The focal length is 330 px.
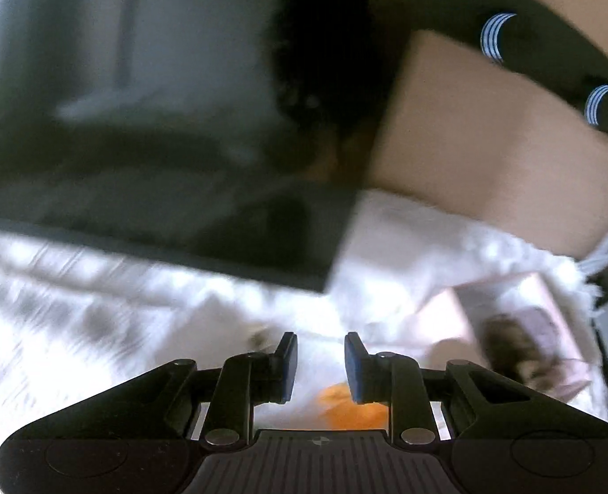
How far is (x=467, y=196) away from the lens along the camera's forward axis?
39.0 cm

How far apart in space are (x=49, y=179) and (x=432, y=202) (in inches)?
16.92

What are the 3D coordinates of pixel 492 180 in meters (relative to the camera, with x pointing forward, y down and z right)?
(0.366, -0.087, 0.236)

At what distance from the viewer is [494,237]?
1.407 feet

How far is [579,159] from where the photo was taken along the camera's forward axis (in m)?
0.315

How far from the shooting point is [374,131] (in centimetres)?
20.3

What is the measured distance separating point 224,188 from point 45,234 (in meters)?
0.219

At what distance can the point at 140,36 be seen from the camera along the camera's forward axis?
0.527 feet

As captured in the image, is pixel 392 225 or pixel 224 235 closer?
pixel 224 235

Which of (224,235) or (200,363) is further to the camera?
(200,363)

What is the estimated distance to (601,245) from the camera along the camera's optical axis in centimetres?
39.4

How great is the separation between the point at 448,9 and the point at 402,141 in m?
0.161

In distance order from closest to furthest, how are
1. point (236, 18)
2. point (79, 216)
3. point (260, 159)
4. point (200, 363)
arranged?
point (236, 18) → point (260, 159) → point (79, 216) → point (200, 363)

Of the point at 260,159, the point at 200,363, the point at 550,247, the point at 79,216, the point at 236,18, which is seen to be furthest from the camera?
the point at 550,247

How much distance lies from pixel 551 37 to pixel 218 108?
12.75 inches

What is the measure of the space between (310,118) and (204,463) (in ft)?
0.635

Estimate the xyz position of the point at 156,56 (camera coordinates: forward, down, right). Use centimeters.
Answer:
(17.1, -12.1, -9.4)

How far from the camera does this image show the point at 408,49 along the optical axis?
166 mm

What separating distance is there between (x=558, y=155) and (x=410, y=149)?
0.204 meters

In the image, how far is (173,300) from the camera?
0.340 metres

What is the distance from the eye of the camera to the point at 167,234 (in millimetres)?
267

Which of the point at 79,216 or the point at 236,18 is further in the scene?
the point at 79,216

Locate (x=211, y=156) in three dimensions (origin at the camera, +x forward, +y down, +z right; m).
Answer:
(0.220, -0.063, -0.065)
